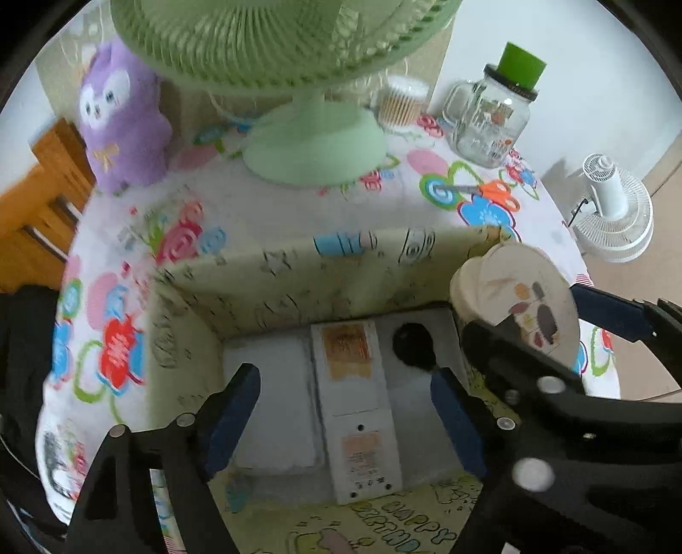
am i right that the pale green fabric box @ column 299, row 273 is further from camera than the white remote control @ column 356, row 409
no
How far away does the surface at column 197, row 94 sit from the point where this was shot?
23.3cm
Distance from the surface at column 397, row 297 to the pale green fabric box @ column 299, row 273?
6.9cm
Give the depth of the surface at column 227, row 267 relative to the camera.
10.6cm
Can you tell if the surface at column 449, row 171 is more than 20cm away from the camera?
yes
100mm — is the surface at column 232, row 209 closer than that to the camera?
no
